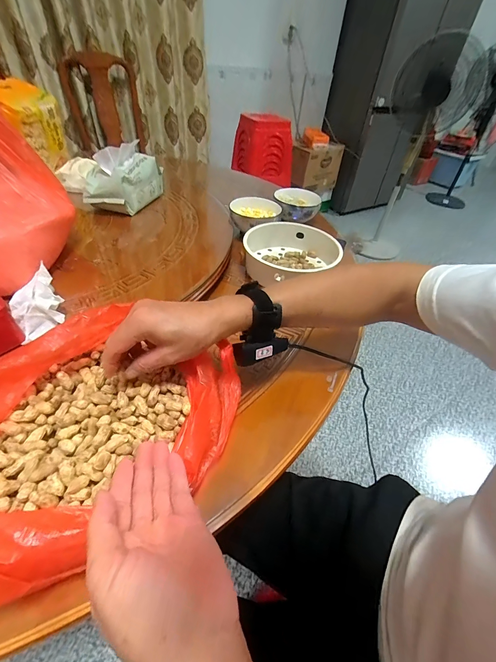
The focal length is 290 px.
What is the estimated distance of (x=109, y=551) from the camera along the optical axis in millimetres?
193

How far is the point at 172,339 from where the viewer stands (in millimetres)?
306

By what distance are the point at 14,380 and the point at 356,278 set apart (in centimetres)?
40.7

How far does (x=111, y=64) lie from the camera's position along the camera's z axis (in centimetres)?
164.9

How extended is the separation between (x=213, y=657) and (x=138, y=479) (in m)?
0.15

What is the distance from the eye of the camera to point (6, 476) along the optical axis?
274 millimetres

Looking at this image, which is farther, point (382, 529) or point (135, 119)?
point (135, 119)

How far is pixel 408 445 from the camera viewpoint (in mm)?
1218

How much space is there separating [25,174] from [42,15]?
5.625ft

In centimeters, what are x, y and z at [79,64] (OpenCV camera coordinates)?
(-90.9, -143.2, 156.8)

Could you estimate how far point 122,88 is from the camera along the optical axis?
1744mm

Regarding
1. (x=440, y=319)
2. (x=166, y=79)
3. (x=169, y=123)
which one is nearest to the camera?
(x=440, y=319)

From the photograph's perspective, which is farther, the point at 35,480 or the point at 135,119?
the point at 135,119

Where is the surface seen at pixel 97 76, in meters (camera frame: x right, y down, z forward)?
(-0.854, -1.438, 1.648)

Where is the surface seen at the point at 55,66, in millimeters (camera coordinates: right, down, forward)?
(-1014, -1393, 1533)

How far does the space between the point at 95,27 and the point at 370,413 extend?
2.38 metres

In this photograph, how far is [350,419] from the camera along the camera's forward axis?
50.18 inches

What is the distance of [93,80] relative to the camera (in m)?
1.65

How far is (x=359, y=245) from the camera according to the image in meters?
2.42

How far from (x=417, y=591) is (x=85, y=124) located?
241.2 cm

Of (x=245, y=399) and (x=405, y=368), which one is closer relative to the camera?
(x=245, y=399)

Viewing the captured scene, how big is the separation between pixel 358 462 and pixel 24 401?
1.15m

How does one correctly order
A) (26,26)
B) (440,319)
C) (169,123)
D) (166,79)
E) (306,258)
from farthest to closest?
(169,123), (166,79), (26,26), (306,258), (440,319)
